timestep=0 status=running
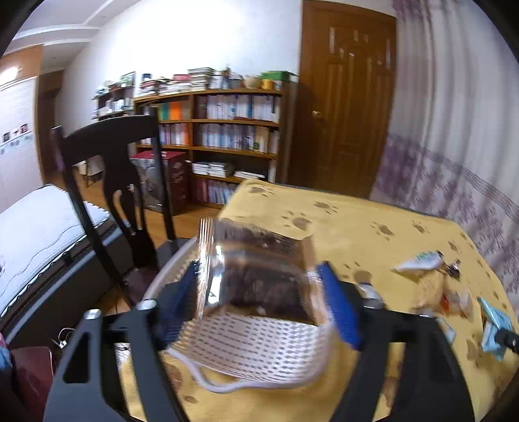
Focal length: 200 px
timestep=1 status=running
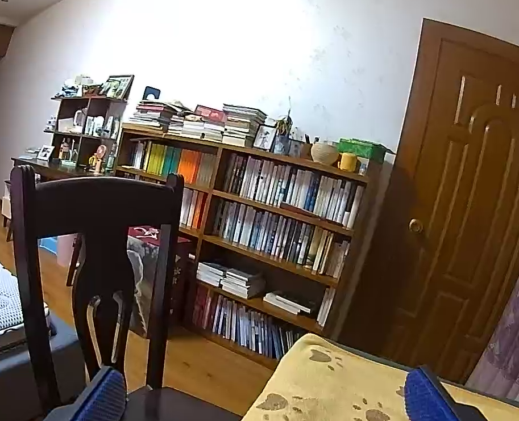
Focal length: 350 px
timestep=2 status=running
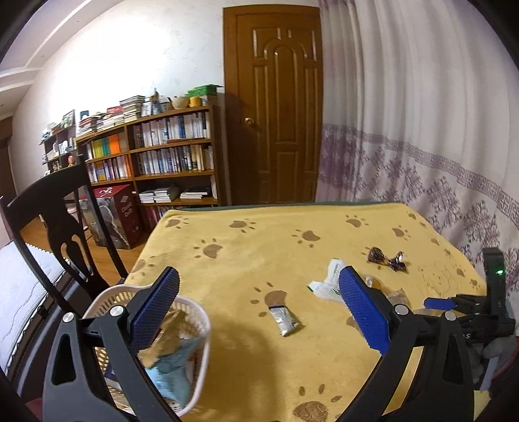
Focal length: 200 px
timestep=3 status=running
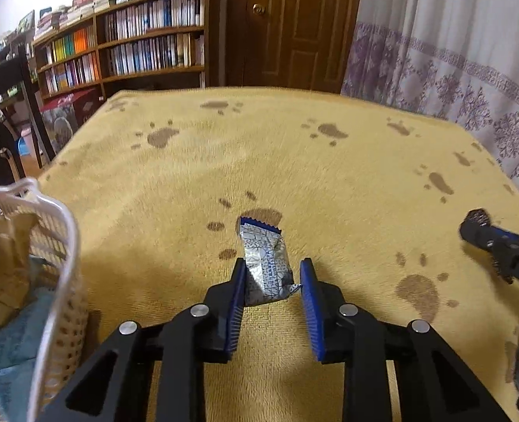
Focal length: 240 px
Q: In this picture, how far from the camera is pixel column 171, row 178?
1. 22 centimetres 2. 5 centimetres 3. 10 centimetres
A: 1. 22 centimetres
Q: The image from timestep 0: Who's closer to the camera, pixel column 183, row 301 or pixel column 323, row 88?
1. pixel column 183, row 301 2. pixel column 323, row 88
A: 1. pixel column 183, row 301
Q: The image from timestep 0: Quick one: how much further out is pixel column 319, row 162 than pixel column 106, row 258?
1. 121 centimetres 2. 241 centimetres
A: 1. 121 centimetres
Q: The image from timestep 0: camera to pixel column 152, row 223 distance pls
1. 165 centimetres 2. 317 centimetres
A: 1. 165 centimetres
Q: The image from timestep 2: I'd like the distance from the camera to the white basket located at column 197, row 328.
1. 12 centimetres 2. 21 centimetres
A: 2. 21 centimetres
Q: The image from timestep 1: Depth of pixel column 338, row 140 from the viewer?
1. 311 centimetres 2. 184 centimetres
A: 2. 184 centimetres
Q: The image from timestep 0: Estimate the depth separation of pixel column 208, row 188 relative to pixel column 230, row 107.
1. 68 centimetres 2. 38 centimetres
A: 2. 38 centimetres
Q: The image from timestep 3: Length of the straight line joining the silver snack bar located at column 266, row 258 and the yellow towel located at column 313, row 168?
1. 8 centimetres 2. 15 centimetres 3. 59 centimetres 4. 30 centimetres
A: 2. 15 centimetres
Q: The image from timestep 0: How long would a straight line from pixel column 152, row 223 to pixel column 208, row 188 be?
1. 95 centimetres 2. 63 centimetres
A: 2. 63 centimetres
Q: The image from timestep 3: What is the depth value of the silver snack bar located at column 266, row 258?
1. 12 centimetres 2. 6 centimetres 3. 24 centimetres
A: 1. 12 centimetres
